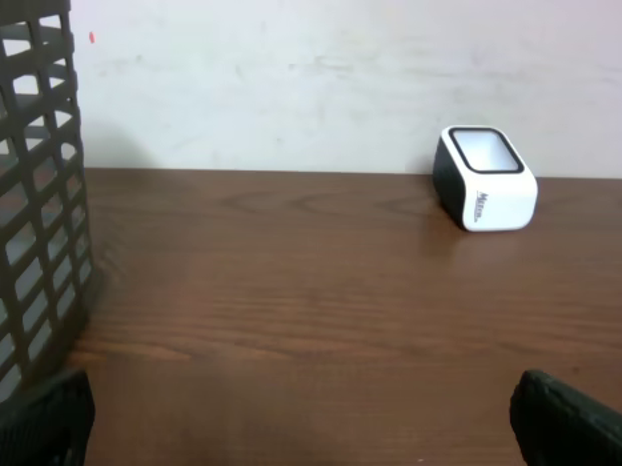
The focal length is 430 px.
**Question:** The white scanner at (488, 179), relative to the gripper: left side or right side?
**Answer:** That's right.

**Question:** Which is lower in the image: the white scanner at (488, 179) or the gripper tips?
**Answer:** In the image, the gripper tips appear lower than the white scanner at (488, 179).

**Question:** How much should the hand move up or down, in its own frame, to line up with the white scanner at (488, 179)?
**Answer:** Go 7.1 cm down.

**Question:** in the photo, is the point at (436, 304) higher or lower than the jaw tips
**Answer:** The point at (436, 304) is higher in the photo.

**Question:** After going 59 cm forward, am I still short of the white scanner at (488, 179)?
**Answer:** No.

